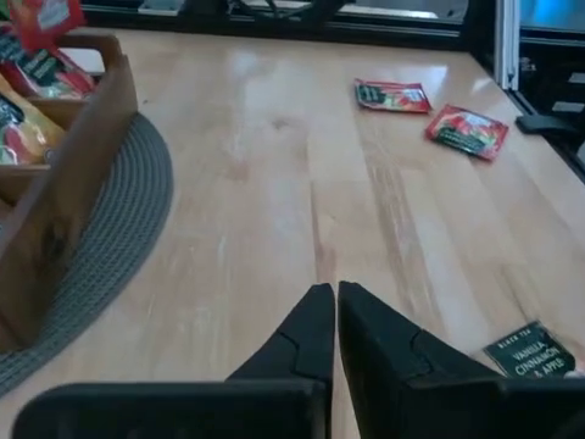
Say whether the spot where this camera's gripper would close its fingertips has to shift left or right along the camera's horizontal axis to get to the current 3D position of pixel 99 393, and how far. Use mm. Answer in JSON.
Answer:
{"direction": "left", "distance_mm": 29}

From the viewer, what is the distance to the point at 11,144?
0.756ft

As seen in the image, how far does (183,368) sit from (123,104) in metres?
0.228

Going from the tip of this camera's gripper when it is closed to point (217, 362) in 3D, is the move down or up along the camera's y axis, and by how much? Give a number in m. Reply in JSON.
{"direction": "down", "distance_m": 0.051}

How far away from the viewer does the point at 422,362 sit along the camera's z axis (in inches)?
2.44

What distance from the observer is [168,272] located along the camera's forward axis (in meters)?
0.233

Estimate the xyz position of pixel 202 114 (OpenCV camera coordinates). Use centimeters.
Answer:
(-8.3, -9.8, 36.9)

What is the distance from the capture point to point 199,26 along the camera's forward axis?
1.697 feet

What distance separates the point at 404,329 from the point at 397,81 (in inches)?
16.93

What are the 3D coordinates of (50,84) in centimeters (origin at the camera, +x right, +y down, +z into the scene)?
(-17.4, -9.7, 28.4)

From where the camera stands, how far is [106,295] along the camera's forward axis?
0.717 feet

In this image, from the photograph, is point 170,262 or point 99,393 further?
point 170,262

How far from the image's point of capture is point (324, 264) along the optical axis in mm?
245

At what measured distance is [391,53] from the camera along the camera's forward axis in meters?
0.516

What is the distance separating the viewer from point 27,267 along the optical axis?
0.190 metres

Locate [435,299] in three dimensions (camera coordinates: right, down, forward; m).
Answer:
(0.084, 0.047, 0.230)

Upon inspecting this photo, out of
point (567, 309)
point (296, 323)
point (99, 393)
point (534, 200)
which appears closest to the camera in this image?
point (99, 393)

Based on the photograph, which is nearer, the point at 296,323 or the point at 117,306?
the point at 296,323

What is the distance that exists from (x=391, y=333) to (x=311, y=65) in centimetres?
44.5

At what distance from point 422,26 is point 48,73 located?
467mm

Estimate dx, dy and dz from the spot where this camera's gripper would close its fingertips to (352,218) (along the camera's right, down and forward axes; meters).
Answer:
(0.031, -0.021, 0.168)

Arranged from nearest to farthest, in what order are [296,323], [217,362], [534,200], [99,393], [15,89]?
[99,393]
[296,323]
[217,362]
[15,89]
[534,200]

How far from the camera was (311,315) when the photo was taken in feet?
0.270

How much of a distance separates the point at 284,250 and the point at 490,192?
0.176 metres

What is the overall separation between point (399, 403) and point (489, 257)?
226 millimetres

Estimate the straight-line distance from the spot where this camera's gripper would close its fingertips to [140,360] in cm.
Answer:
13.0

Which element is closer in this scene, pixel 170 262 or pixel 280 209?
pixel 170 262
